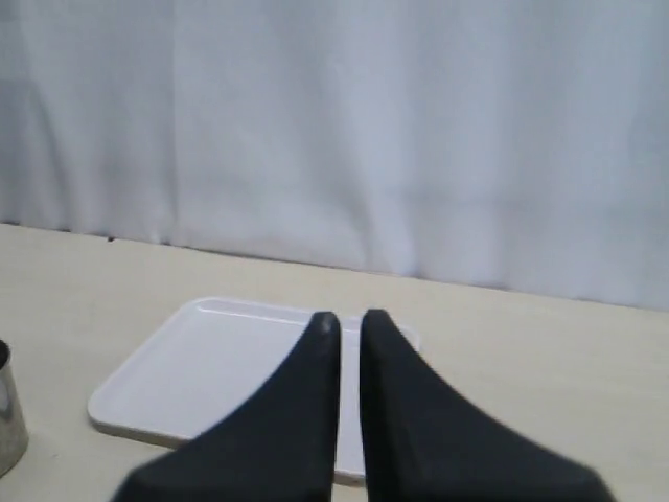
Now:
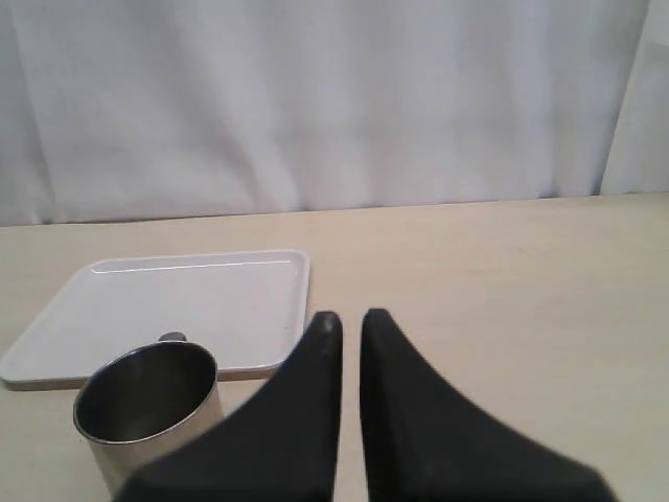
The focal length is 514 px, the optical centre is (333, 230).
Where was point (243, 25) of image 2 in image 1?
[391, 81]
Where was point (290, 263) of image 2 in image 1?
hidden
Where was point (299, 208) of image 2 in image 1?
[414, 274]
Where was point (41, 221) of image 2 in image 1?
[160, 240]
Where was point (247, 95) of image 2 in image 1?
[381, 151]
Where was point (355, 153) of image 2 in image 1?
[488, 228]
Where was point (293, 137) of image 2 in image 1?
[421, 200]
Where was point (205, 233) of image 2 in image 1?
[312, 285]
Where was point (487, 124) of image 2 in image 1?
[654, 222]
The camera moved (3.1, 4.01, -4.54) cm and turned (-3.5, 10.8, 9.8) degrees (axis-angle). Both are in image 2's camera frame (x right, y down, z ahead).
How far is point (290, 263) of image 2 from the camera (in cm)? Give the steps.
Match in image 1: hidden, so can't triangulate
Estimated depth ~ 60.7 cm
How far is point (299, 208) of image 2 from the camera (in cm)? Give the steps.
Match in image 1: (414, 274)
Lens distortion: small
With the camera's turn undone = (414, 274) rotated by (3.5, -10.8, -9.8) degrees = (320, 236)
Disparity in y = 236 - 208 = 28 px
Pixels from centre = 236 - 230 = 6 px
Depth = (focal length * move down - pixels from centre * move ahead) / disparity = (514 * 4.01 - 6 * (-4.54)) / 28 = (2061.14 - (-27.24)) / 28 = 2088.38 / 28 = 74.6 cm
